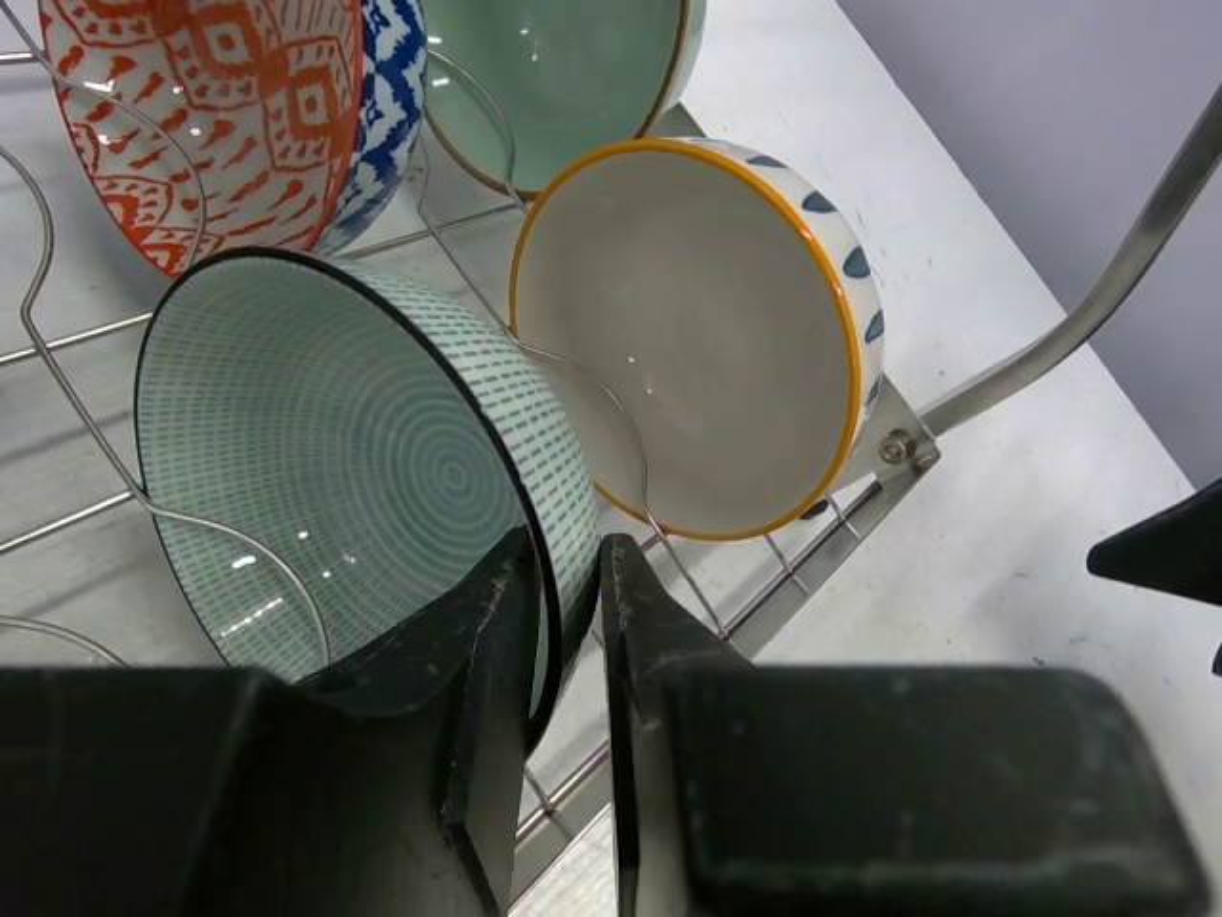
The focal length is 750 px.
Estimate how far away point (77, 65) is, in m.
0.203
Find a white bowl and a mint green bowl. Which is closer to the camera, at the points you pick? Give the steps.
White bowl: pixel (684, 268), depth ≈ 19.3 cm
Mint green bowl: pixel (333, 411), depth ≈ 16.3 cm
Compare the depths: 16.3 < 19.3
Closer: mint green bowl
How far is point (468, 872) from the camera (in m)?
0.076
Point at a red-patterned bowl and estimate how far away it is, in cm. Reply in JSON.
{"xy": [252, 81], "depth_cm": 20.2}
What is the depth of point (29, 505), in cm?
19.8
